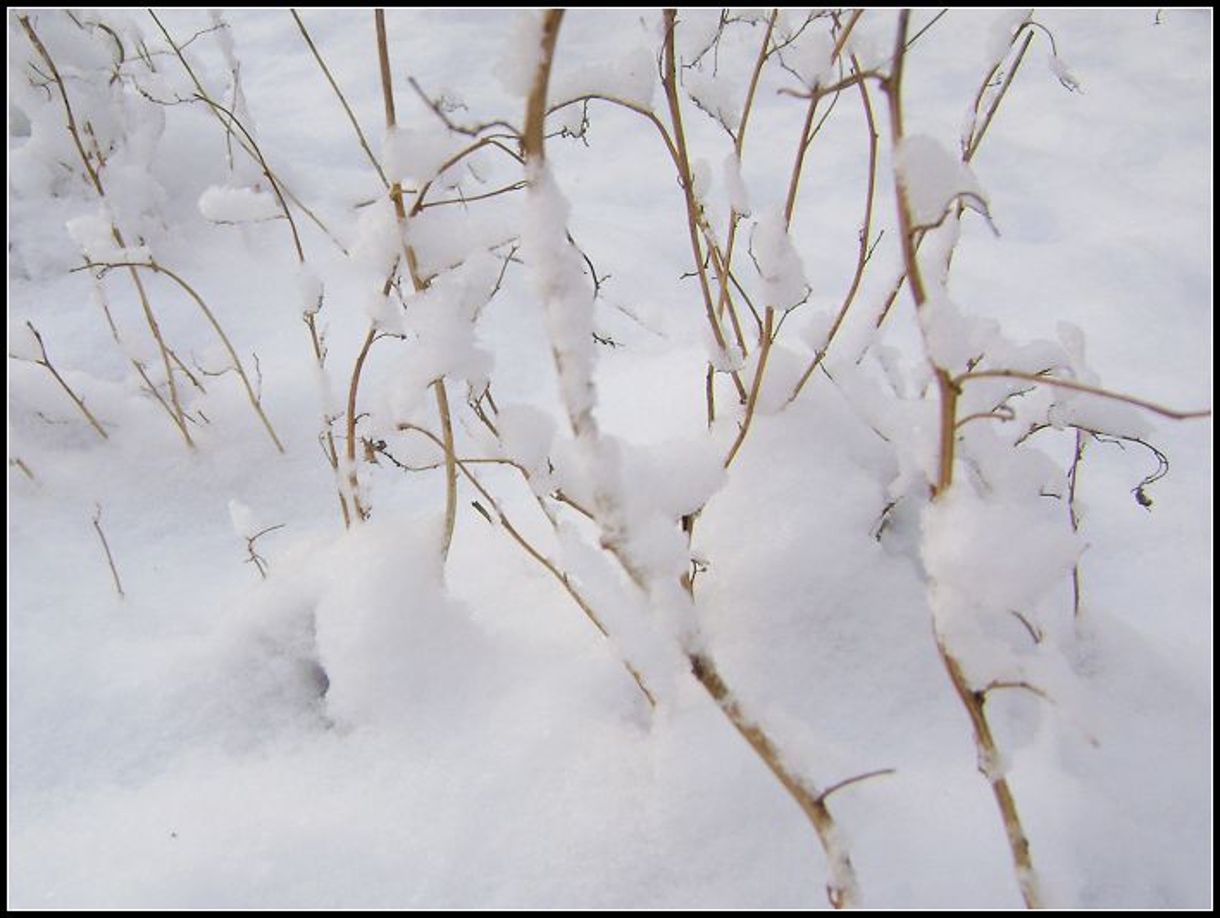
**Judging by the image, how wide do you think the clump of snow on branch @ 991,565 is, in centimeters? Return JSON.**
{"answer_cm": 6.8}

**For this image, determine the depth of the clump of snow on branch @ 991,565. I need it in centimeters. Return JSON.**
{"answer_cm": 46.6}

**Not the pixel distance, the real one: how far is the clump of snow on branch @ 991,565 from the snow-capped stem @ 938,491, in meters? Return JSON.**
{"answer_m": 0.051}

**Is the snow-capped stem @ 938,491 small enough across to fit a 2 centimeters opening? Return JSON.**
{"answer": true}

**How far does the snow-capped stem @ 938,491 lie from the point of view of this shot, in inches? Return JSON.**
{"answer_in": 19.8}

